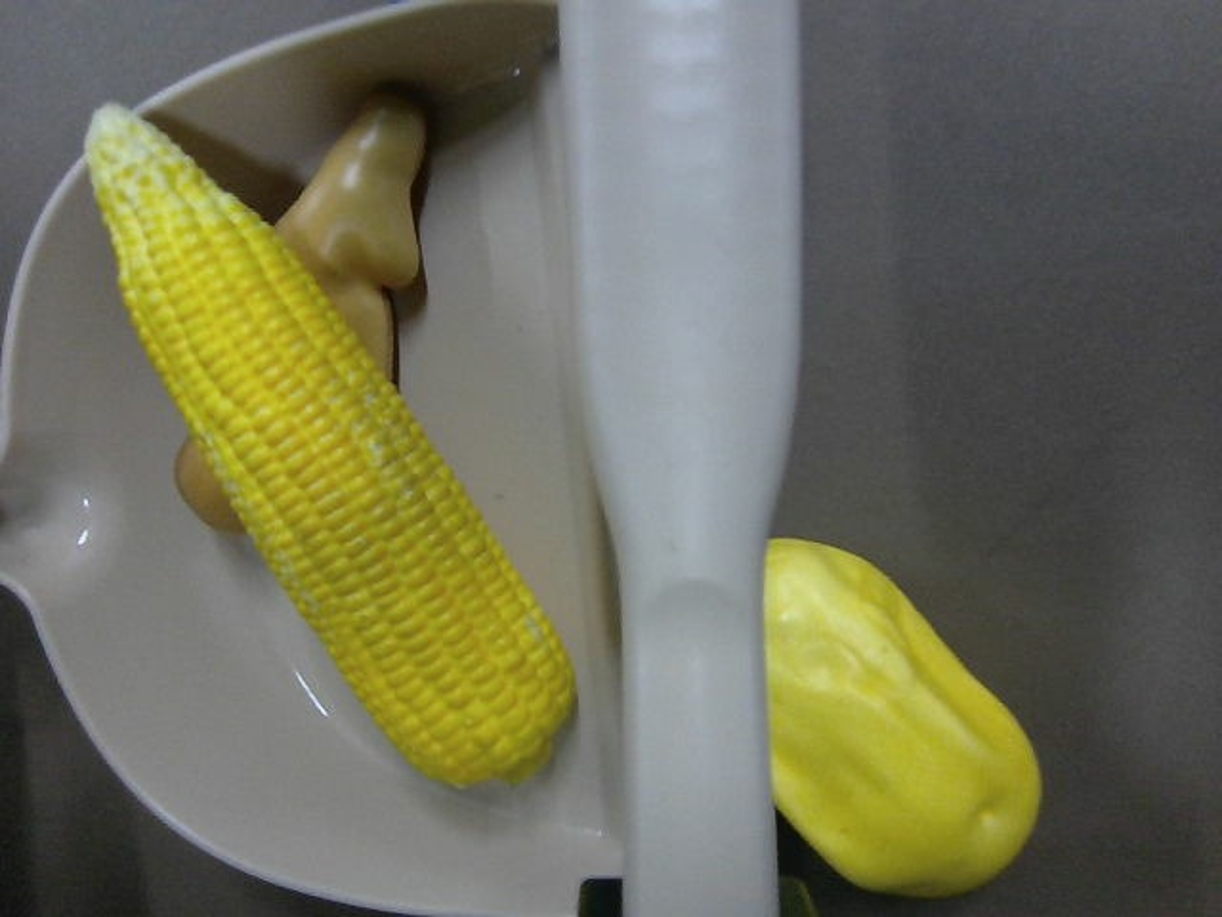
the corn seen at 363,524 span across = 1.9 inches
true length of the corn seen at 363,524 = 7.9 inches
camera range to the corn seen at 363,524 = 8.7 inches
